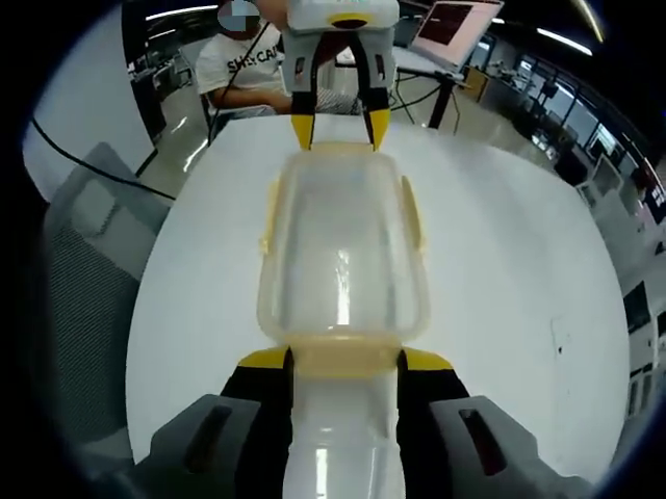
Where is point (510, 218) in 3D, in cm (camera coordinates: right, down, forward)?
(29.2, -6.0, 29.7)

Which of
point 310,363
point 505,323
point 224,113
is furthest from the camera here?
point 224,113

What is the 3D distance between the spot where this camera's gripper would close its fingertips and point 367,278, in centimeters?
8.5

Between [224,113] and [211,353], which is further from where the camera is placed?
[224,113]

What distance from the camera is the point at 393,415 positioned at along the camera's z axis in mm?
156

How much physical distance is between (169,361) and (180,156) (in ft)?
7.398

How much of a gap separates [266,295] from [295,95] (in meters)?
0.185

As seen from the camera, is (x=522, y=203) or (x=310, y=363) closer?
(x=310, y=363)

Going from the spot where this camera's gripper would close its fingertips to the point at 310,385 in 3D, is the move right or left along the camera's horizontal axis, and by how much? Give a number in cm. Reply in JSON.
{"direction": "left", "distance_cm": 3.8}

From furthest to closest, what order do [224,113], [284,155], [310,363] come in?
[224,113], [284,155], [310,363]

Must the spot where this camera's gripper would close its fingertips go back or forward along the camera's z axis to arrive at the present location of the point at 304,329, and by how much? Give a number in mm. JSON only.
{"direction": "forward", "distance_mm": 51}

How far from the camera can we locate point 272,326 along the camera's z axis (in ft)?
0.603

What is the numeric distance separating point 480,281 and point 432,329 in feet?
0.310

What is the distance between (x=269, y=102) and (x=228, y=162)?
1.535 feet

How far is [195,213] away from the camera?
0.838 feet

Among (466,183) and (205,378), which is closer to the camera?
(205,378)

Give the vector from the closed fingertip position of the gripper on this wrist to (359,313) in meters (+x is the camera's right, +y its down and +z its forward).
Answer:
(0.004, -0.003, 0.060)

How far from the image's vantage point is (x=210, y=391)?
0.498ft

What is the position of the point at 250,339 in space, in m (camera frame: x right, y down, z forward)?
(-0.086, 0.081, 0.184)

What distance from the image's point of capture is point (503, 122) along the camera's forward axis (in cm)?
274.6

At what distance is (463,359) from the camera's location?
0.184 metres

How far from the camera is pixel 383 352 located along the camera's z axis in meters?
0.112

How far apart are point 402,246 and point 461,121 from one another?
310.3 cm

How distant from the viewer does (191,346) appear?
17.1 centimetres

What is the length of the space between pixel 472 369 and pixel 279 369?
0.662 ft

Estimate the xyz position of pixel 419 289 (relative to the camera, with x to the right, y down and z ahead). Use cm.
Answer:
(7.9, 3.6, 21.0)

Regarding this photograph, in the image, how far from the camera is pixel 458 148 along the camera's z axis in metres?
0.395
